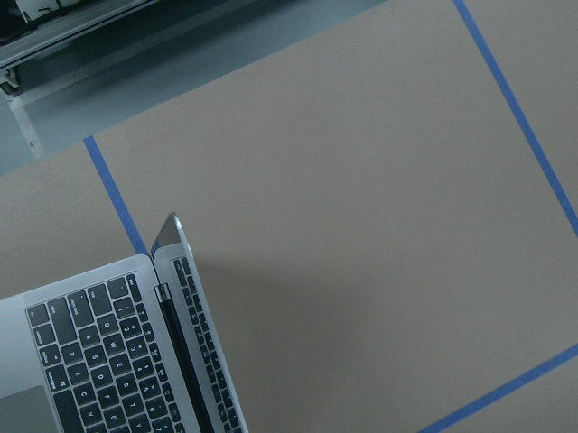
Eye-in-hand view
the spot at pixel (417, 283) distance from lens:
16.4 inches.
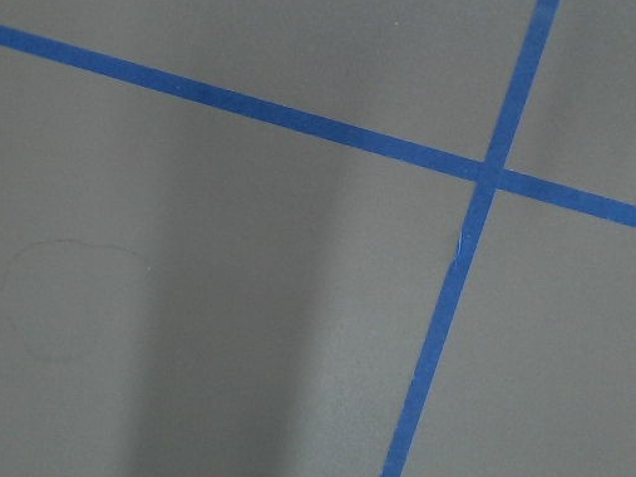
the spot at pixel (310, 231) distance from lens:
11.6 inches.
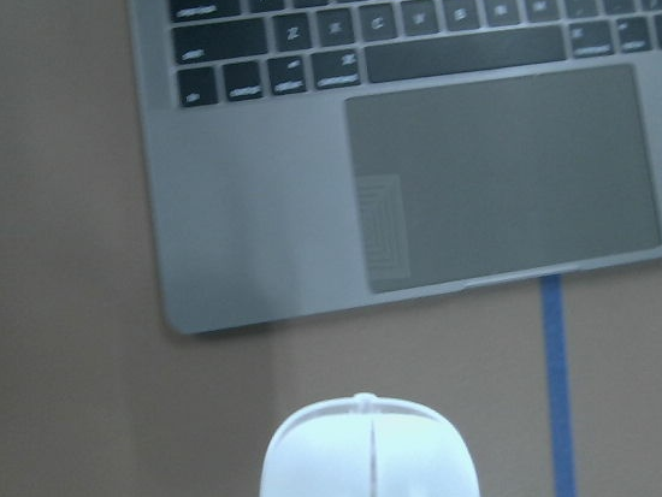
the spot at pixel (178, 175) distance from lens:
9.4 inches.
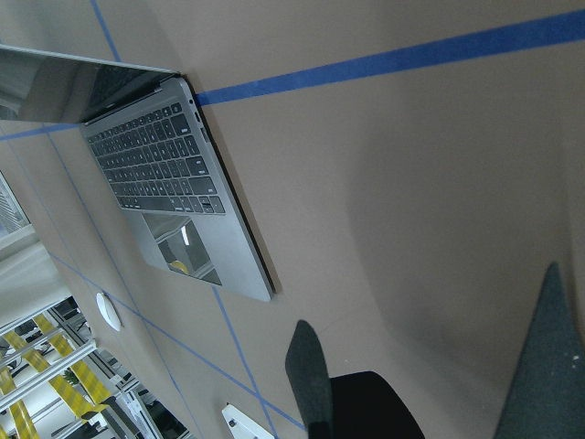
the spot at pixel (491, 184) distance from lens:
7.7 inches.
